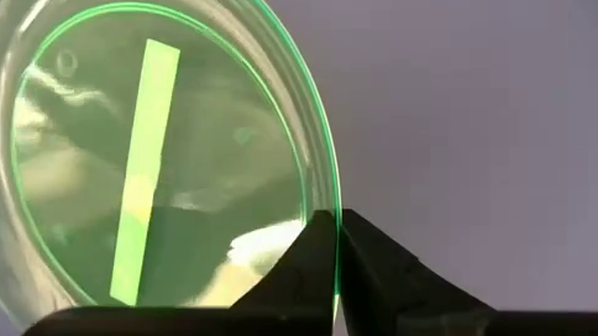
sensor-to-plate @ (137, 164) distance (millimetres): 139
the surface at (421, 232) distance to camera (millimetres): 134
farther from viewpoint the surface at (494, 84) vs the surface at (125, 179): surface at (125, 179)
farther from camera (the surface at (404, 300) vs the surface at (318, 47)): surface at (318, 47)
